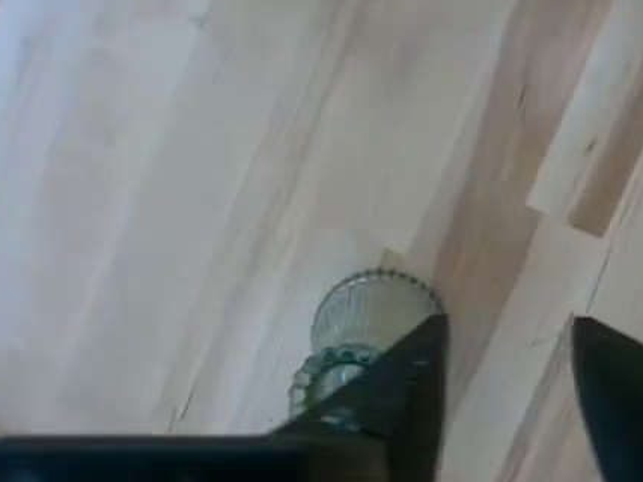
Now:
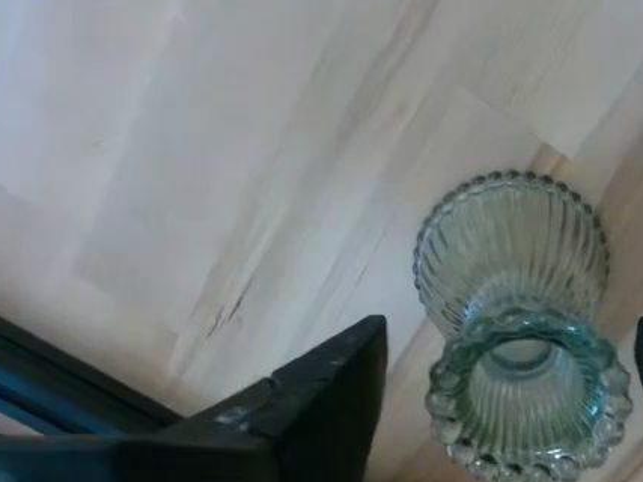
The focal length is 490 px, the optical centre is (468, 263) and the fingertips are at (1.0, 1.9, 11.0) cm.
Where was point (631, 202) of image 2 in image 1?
[452, 278]
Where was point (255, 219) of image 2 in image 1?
[194, 337]
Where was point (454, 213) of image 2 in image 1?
[332, 304]
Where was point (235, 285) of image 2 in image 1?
[184, 388]
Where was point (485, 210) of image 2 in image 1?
[352, 299]
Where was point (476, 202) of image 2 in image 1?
[346, 295]
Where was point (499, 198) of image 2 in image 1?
[360, 290]
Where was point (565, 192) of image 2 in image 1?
[405, 278]
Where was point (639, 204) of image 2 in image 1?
[458, 278]
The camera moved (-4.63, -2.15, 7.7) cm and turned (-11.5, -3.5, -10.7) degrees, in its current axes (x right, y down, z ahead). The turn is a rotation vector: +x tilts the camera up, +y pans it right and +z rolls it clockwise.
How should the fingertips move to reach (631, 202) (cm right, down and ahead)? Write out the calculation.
In image 1: (452, 278)
Lens distortion: small
With the camera's turn undone = (452, 278) rotated by (11.5, 3.5, 10.7) degrees = (489, 179)
Disparity in x = 489 - 631 = -142 px
Pixels from centre = 489 - 468 = 21 px
Depth = (focal length × move right - pixels from centre × move ahead) / disparity = (490 × (-4.63) - 21 × 7.7) / (-142) = (-2268.7 - 161.7) / (-142) = -2430.4 / (-142) = 17.1 cm
Right of the camera = (x - centre x) × depth / focal length = (631 - 468) × 17.1 / 490 = 5.7 cm
Down from the camera = (y - centre y) × depth / focal length = (202 - 263) × 17.1 / 490 = -2.1 cm
From the fingertips = (right, down, depth) - fingertips = (5.7, -2.1, 17.1) - (1.0, 1.9, 11.0) = (4.7, -4.0, 6.1) cm
Would closing now pinch that exact spot? no
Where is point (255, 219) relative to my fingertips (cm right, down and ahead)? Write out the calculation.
In image 1: (194, 337)
Lens distortion: small
With the camera's turn undone = (194, 337) rotated by (11.5, 3.5, 10.7) degrees = (232, 190)
Disparity in y = 190 - 219 = -29 px
Pixels from centre = 190 - 263 = -73 px
Depth = (focal length × move down - pixels from centre × move ahead) / disparity = (490 × (-2.15) - (-73) × 7.7) / (-29) = (-1053.5 - (-562.1)) / (-29) = -491.4 / (-29) = 16.9 cm
Right of the camera = (x - centre x) × depth / focal length = (255 - 468) × 16.9 / 490 = -7.3 cm
Down from the camera = (y - centre y) × depth / focal length = (219 - 263) × 16.9 / 490 = -1.5 cm
From the fingertips = (right, down, depth) - fingertips = (-7.3, -1.5, 16.9) - (1.0, 1.9, 11.0) = (-8.3, -3.4, 5.9) cm
Would closing now pinch that exact spot? no
